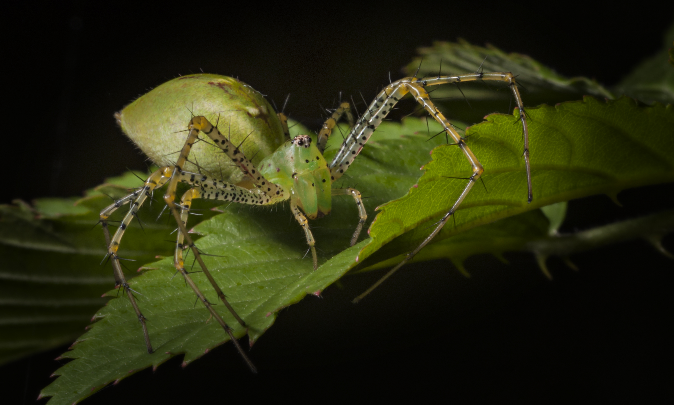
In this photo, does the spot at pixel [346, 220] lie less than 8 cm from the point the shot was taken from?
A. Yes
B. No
A.
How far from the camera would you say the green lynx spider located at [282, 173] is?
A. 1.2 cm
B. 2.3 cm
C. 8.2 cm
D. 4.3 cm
D.
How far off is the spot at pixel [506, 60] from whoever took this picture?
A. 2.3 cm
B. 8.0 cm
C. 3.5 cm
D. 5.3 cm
D.
